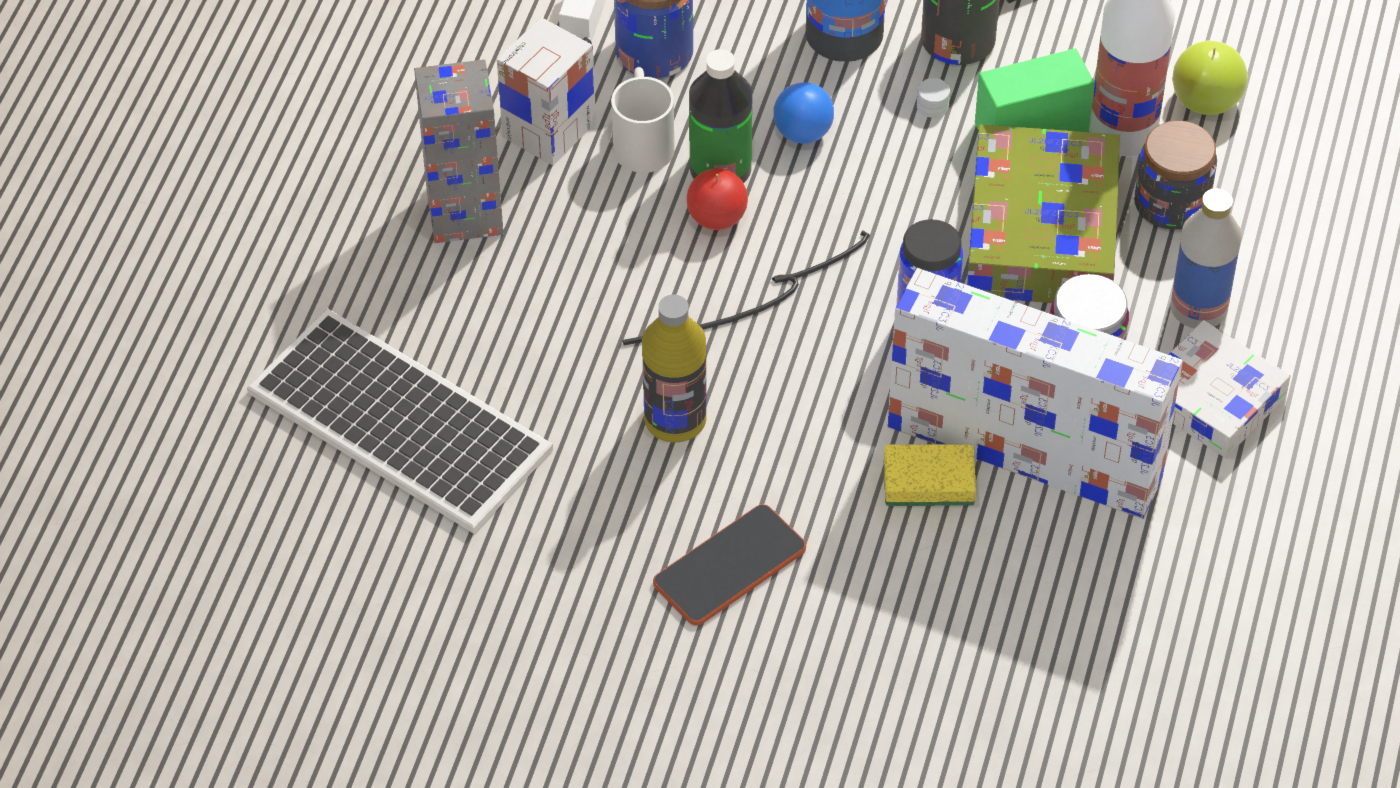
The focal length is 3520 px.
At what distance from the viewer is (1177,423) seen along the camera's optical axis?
3624 mm

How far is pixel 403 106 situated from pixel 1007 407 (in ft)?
2.670

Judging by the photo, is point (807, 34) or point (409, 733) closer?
point (409, 733)

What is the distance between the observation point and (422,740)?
340.5 centimetres

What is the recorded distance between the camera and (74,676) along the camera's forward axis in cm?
345.2

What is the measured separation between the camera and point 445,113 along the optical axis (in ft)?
11.886

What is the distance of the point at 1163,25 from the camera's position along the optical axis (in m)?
3.702

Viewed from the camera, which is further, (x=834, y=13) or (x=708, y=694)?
(x=834, y=13)

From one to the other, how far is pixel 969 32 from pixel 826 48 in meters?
0.163

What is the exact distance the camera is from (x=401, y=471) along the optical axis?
357.9cm

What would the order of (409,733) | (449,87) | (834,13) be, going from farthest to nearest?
(834,13) → (449,87) → (409,733)

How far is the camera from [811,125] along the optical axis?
3.818 meters

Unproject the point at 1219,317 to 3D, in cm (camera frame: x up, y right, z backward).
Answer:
(8.0, 54.6, -369.8)

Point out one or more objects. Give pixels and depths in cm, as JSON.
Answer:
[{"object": "jar", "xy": [1174, 173], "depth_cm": 371.2}, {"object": "block", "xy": [1037, 94], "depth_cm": 379.3}]

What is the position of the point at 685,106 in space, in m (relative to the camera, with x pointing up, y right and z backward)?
(0.318, -0.016, -3.897)

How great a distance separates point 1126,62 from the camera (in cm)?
373.3

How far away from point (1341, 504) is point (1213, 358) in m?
0.203

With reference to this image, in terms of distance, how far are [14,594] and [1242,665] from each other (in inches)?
48.00
